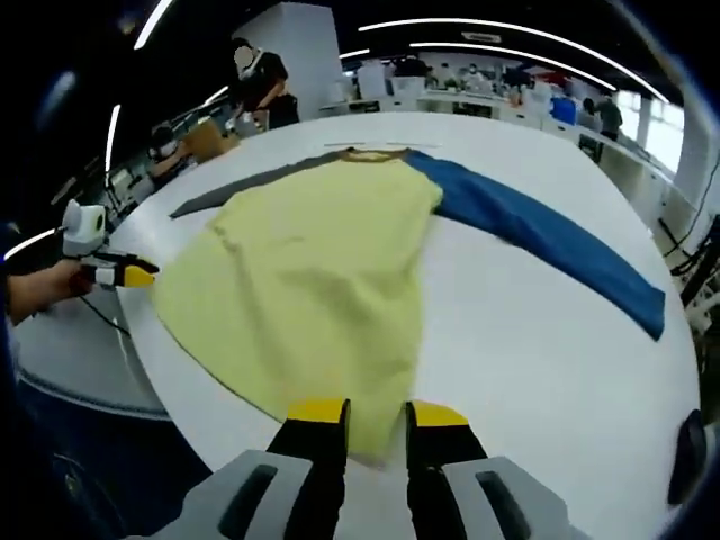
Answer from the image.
What is the depth value of pixel (453, 402)?
=> 11.4cm
Determine whether pixel (255, 389) or pixel (210, 165) is closer to the camera.
=> pixel (255, 389)
Estimate the camera's range to pixel (465, 290).
=> 15.7cm
Let me know the depth of pixel (416, 285).
=> 16.6cm
Give me the range from the camera to pixel (295, 315).
=> 16.4cm
For this image, determine the depth of pixel (287, 315).
=> 16.5cm
What is the Euclidean distance between pixel (295, 315) and pixel (210, 165)?
=> 106.1cm
